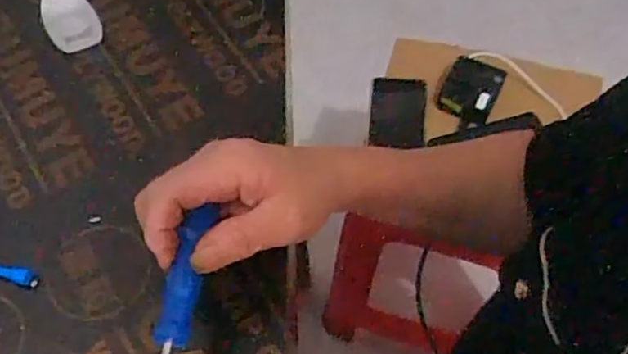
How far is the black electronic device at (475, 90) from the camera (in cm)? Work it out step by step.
Edges: (492, 65), (461, 125)
True span ≈ 9.1 cm
Span in pixels = √((492 - 461)² + (125 - 65)²) = 68 px
Focal length ≈ 640 px
Depth = focal length × true span / span in pixels = 640 × 9.1 / 68 = 85.6 cm
